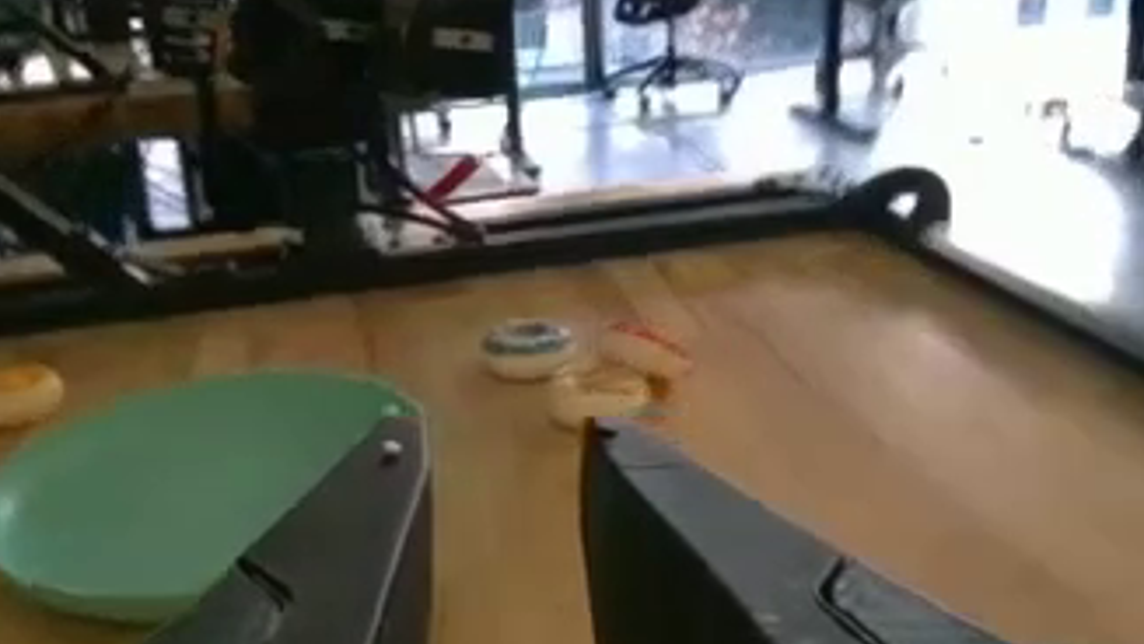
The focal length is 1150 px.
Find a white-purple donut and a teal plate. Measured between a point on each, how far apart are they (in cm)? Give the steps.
White-purple donut: at (530, 344), depth: about 60.9 cm
Teal plate: at (124, 505), depth: about 50.0 cm
Offset in the image plane: about 19.9 cm
Depth offset = 60.9 - 50.0 = 10.9 cm
Total distance = sqrt(offset in the image plane^2 + depth offset^2) = sqrt(19.9^2 + 10.9^2) = 22.7 cm
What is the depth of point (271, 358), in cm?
66.5
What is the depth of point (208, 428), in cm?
54.7
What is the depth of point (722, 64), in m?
3.98
